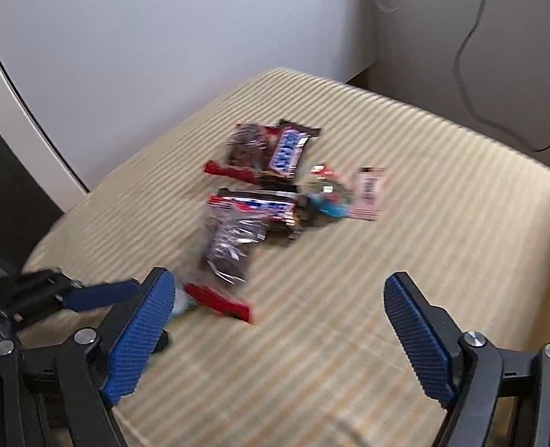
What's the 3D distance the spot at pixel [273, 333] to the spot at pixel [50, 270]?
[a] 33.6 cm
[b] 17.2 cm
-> [b] 17.2 cm
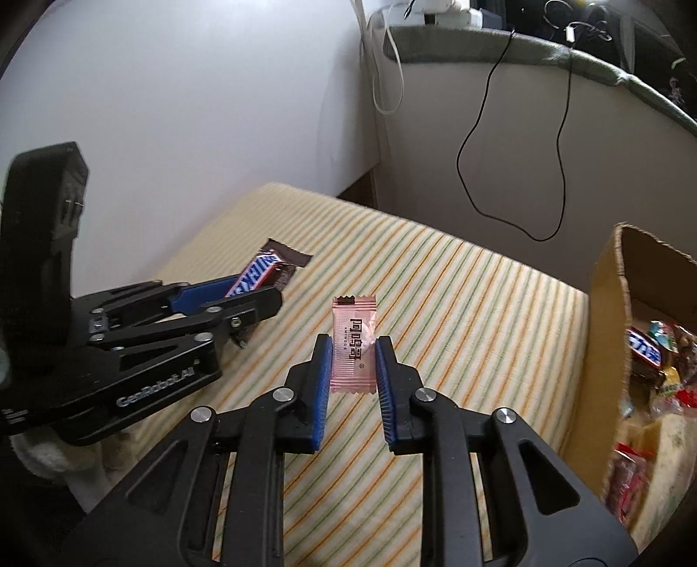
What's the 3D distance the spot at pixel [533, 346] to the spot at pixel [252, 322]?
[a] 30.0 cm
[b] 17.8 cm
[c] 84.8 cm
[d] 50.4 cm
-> [b] 17.8 cm
